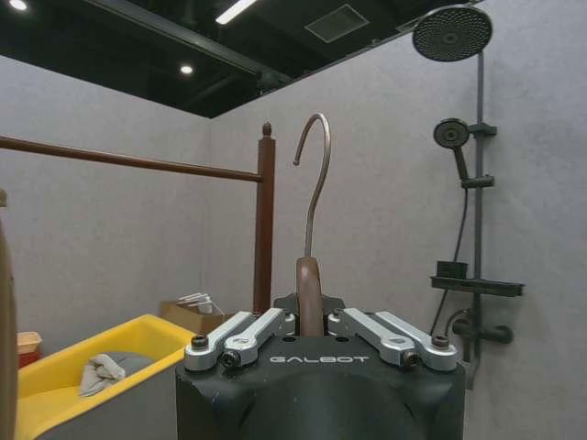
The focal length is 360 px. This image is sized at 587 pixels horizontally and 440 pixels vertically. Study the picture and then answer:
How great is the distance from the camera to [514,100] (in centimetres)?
124.0

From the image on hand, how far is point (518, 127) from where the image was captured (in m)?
1.22

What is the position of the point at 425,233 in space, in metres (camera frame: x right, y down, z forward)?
(0.538, 0.041, 1.442)

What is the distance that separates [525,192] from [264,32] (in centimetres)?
402.0

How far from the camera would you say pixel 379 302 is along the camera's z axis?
157.1cm

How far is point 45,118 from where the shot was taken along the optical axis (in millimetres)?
2119

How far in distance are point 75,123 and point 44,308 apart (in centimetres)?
111.4

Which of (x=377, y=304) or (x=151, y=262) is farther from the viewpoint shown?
(x=151, y=262)

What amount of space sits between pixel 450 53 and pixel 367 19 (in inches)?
131.74

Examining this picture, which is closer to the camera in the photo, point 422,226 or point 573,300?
point 573,300

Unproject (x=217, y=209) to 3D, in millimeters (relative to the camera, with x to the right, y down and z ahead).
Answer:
(-494, -92, 2449)

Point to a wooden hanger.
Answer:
(310, 280)

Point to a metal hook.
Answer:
(322, 177)

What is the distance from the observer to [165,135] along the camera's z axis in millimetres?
2379

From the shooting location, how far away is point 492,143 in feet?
4.20

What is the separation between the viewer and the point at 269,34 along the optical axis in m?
4.38

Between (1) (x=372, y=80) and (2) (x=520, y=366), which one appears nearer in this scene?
(2) (x=520, y=366)

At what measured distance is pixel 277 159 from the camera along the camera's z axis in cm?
216.1

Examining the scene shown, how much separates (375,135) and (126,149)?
151.7cm
